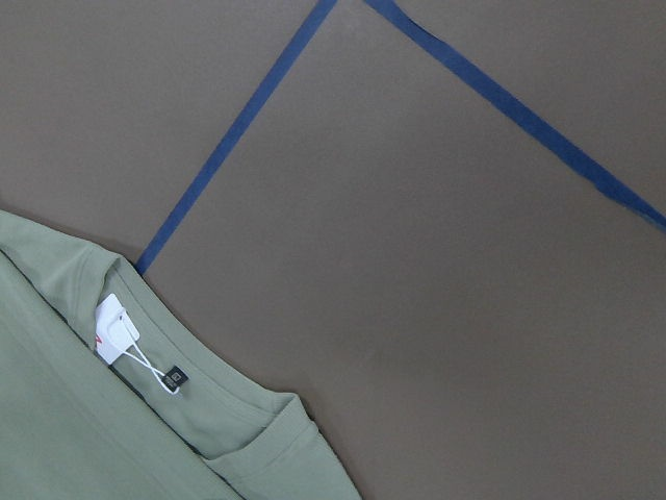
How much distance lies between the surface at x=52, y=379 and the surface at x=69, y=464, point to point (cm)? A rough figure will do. 7 cm or so.
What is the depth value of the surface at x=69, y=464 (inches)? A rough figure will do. The surface at x=69, y=464 sits about 15 in away.
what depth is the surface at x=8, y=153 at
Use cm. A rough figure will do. 37 cm or so.
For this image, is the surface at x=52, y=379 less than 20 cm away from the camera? no
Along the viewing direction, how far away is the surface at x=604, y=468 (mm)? The surface at x=604, y=468 sits about 255 mm away.
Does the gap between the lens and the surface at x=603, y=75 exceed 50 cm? no
